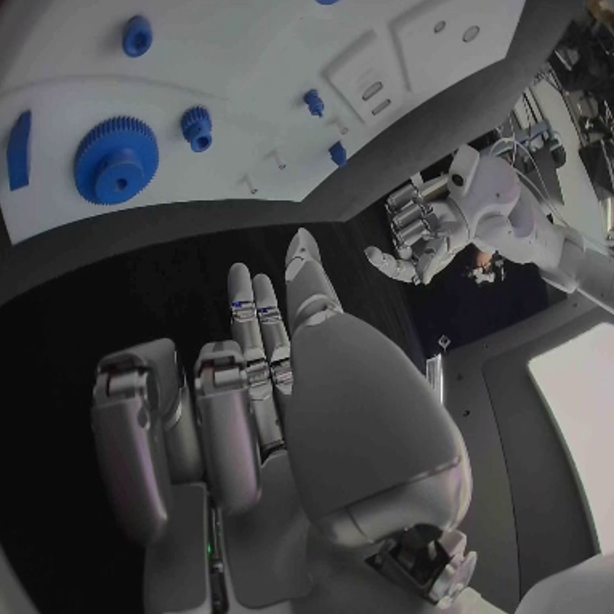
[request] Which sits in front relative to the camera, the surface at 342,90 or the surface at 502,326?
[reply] The surface at 342,90
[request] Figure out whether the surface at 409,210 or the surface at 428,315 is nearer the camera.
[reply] The surface at 409,210
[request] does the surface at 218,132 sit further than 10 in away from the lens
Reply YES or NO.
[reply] NO
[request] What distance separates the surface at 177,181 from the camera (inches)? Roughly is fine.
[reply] Approximately 7 in
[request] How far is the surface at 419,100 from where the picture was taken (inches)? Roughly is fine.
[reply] Approximately 9 in
